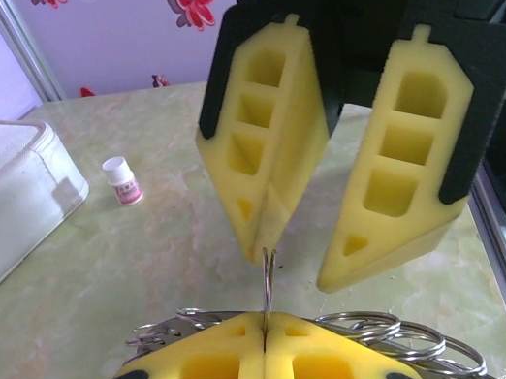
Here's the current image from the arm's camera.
Question: Should a rope on the small white bottle at pixel column 121, row 179 be pulled leftwards to centre it in the frame?
Answer: No

Question: Moving the small white bottle at pixel column 121, row 179 away from the photo's centre by pushing: which side is the pusher on, left or right?
Answer: Right

